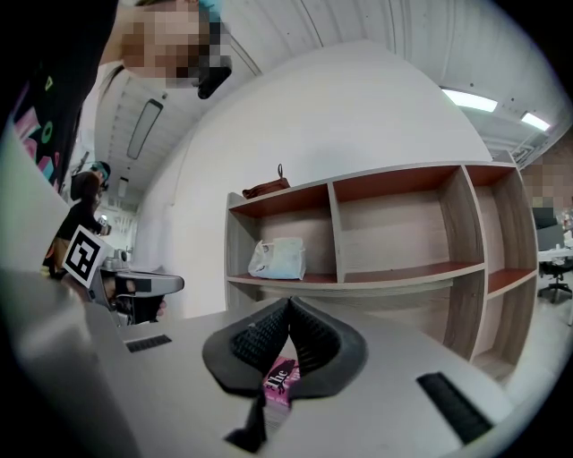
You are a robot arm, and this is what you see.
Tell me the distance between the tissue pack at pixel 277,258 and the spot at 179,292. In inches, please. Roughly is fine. 37
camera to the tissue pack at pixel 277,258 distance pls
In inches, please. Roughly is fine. 12
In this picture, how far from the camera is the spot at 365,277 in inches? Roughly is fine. 10
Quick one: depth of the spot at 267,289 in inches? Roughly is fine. 18
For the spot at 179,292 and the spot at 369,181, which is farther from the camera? spot at 179,292
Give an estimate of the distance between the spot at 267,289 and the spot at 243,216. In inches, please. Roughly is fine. 11
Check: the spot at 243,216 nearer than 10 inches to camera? Nope.
